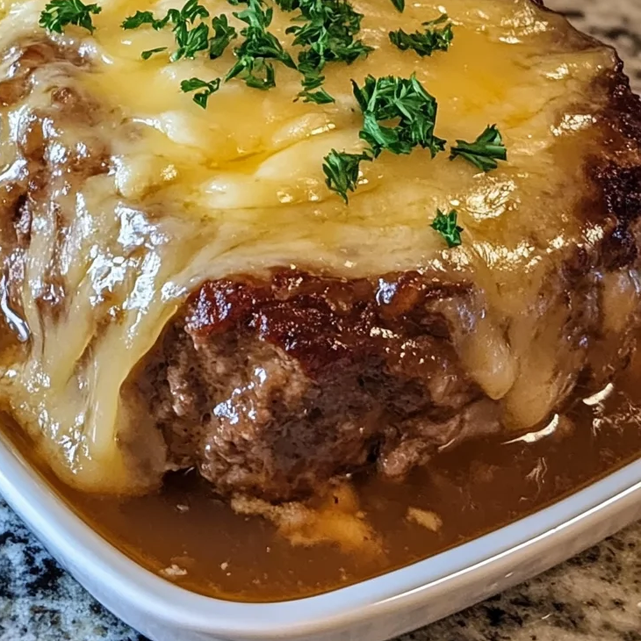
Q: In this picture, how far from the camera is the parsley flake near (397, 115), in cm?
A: 30.6
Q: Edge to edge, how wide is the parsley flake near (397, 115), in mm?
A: 13
